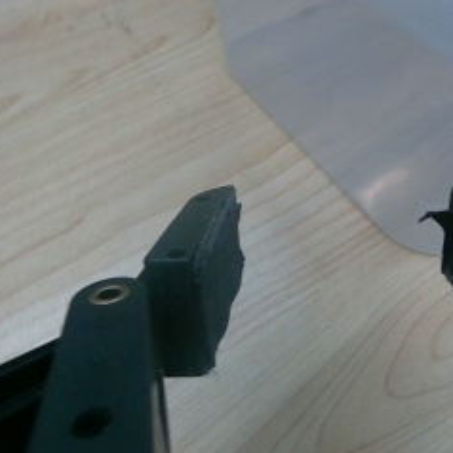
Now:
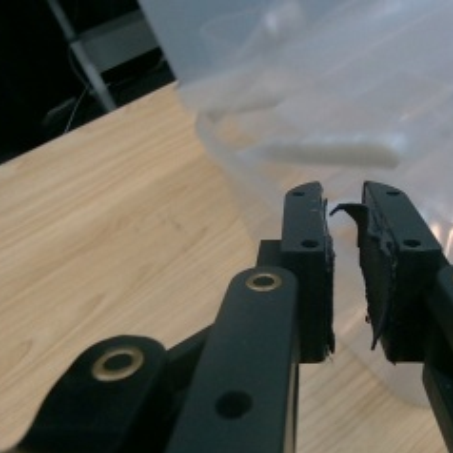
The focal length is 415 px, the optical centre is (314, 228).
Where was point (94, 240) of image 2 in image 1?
[10, 33]
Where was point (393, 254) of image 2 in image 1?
on the gripper
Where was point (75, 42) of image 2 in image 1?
out of view
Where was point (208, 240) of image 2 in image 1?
[166, 50]
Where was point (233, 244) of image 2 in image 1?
[199, 58]
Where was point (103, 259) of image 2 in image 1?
[23, 56]
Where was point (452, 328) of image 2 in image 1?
on the gripper
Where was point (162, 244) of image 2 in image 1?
[105, 48]
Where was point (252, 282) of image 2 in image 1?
on the gripper
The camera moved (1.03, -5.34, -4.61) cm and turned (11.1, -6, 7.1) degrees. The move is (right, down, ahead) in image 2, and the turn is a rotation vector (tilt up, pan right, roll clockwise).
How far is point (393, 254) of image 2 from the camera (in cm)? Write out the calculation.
In image 1: it moves with the camera, so can't triangulate
Depth by eye ≈ 8.8 cm
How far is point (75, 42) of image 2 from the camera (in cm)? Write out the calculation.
In image 1: out of view, so can't triangulate
Depth by eye ≈ 141.3 cm
